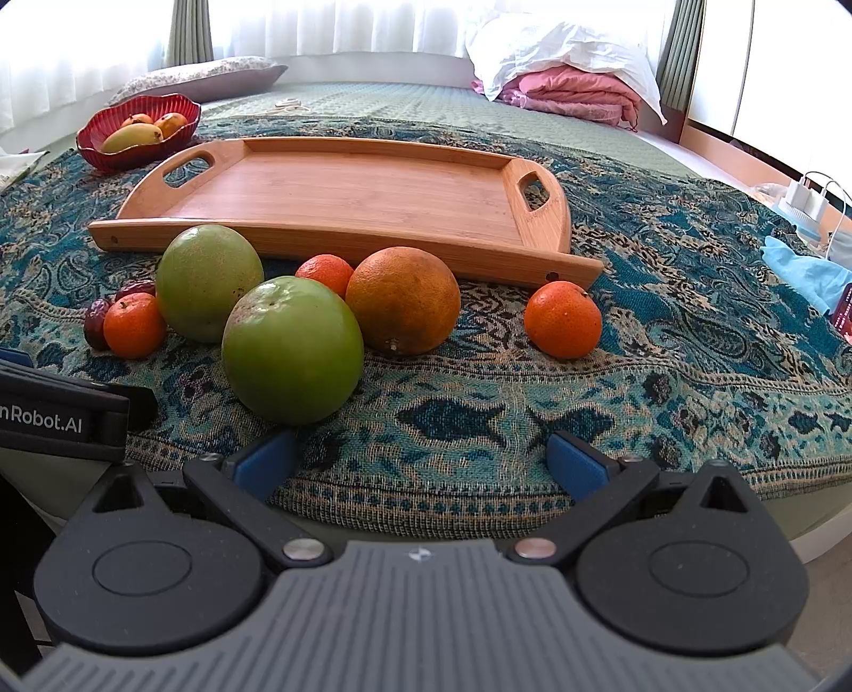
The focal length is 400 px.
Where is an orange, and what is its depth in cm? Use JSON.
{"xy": [563, 323], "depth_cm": 18.1}
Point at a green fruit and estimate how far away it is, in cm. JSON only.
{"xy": [291, 342], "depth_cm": 12.8}
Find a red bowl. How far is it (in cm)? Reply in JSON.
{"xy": [175, 104], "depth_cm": 51.2}
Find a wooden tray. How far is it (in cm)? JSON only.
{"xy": [303, 198], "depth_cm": 30.7}
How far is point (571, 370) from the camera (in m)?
0.18
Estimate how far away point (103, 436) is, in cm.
8.0
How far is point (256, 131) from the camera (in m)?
0.54
